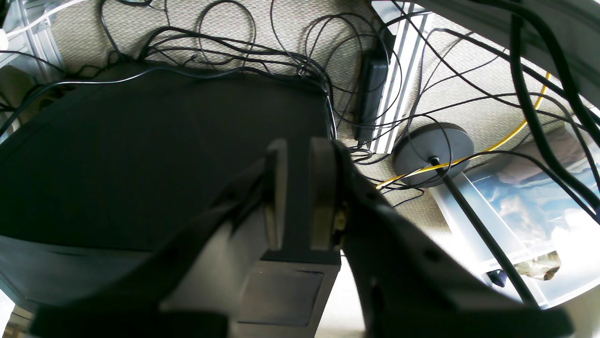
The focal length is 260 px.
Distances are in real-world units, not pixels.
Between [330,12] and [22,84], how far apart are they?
0.68 m

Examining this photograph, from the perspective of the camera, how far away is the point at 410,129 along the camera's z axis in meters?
0.65

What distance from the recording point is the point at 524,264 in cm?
62.1

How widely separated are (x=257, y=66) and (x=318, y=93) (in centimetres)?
15.5

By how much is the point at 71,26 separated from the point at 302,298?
740 millimetres

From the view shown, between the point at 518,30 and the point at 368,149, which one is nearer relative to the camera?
the point at 518,30

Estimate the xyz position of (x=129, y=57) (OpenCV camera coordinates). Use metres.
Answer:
(-0.405, -0.264, 0.583)

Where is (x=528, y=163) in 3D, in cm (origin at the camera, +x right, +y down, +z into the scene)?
(57.6, -2.2, 65.1)

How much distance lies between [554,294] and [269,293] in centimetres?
75.2

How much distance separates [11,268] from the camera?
268mm

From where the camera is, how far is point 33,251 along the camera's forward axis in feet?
0.80

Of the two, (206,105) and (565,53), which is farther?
(206,105)

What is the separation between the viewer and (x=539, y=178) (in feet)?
2.12

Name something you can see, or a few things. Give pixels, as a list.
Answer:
- yellow cable (516, 131)

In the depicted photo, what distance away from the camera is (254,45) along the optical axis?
0.55m

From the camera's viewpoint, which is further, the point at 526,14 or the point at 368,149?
the point at 368,149

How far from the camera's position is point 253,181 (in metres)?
0.09

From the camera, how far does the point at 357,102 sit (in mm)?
587
